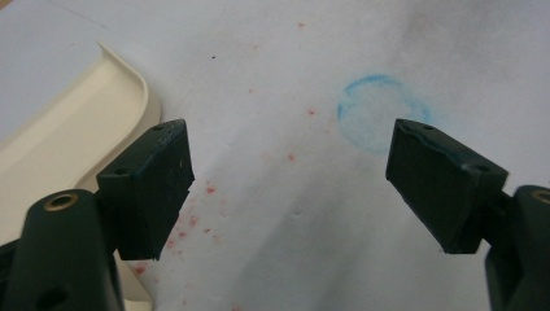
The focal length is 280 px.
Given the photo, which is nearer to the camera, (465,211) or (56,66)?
(465,211)

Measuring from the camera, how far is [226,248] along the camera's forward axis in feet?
0.441

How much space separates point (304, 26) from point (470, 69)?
0.102 m

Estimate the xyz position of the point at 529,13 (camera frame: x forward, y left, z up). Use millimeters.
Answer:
(157, -142, 80)

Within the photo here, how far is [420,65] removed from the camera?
0.157m

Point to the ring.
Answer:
(379,110)

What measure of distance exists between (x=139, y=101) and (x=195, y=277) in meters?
0.120

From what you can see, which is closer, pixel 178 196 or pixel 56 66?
pixel 178 196

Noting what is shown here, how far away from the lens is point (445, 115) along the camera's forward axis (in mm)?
141

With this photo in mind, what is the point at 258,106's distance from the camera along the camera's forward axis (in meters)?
0.167

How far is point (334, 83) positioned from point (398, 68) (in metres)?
0.037

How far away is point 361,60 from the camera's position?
6.58 inches

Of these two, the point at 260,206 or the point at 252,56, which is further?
the point at 252,56

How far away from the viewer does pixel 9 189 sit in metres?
0.176

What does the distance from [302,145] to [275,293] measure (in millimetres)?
72

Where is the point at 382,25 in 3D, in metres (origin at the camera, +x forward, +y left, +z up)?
(0.176, -0.067, 0.082)

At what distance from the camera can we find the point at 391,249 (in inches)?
4.71

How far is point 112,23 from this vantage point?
24.0cm
